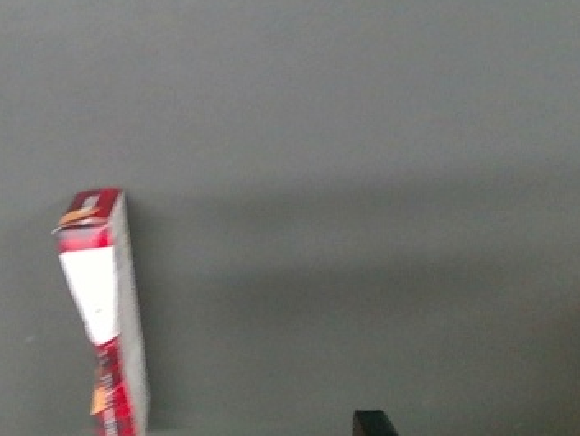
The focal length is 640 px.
**Question:** Less than 100cm from the camera: is that where the box at pixel [107, 323] is? Write 1 for yes and 0 for no.
**Answer:** 1

**Question:** Between the spot at [35, 147] and the spot at [373, 369], how much farther out is the latter? Answer in a sentence.
**Answer:** The camera's distance to the spot at [373, 369] is greater than its distance to the spot at [35, 147] by 10.0cm.

**Question:** What's farther from the viewpoint: the spot at [202, 385] or the spot at [84, 28]? Answer in a sentence.
**Answer:** Between the spot at [84, 28] and the spot at [202, 385], the one that lies farther from the camera is the spot at [202, 385].

**Question:** Along the viewing direction, how far away is the spot at [528, 344]? Answer in a sentence.
**Answer:** From the viewpoint of this photo, the spot at [528, 344] is 64.1cm away.

**Question:** Roughly how far is the box at pixel [107, 323] from the spot at [35, 147] in the actual scene? Answer in a sentence.
**Answer:** A string stretched from the box at pixel [107, 323] to the spot at [35, 147] would measure 17.4cm.

**Question:** Distance, the spot at [347, 344] to the spot at [528, 344]? Answer in a sentence.
**Answer:** The spot at [347, 344] and the spot at [528, 344] sit about 17.3cm from each other.

**Question:** Based on this photo, what's the distance between the spot at [373, 369] and the spot at [225, 300]? Answer in a sentence.
**Answer:** The real-world distance between the spot at [373, 369] and the spot at [225, 300] is approximately 16.1cm.

